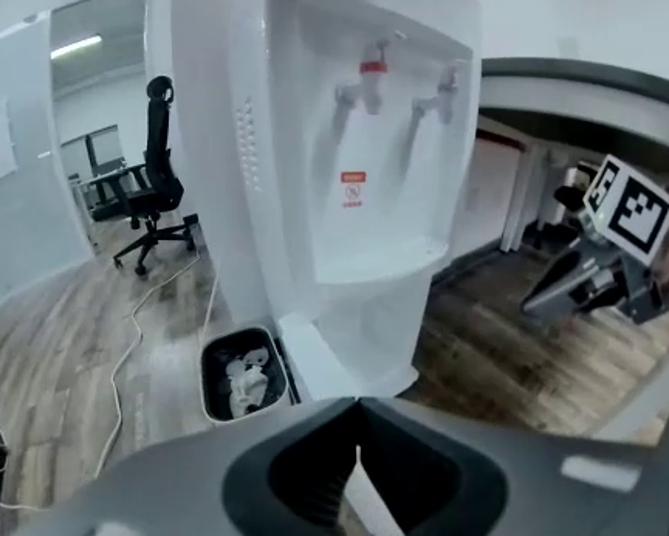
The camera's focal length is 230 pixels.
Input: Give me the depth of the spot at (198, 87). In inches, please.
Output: I'd estimate 12.7in.
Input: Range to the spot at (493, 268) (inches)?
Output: Close to 43.4in.
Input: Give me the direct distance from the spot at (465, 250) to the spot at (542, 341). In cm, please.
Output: That's roughly 55.1cm.
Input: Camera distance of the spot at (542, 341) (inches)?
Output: That's 26.0in.
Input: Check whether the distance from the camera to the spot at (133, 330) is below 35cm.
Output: No.
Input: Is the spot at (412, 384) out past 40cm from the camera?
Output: Yes.
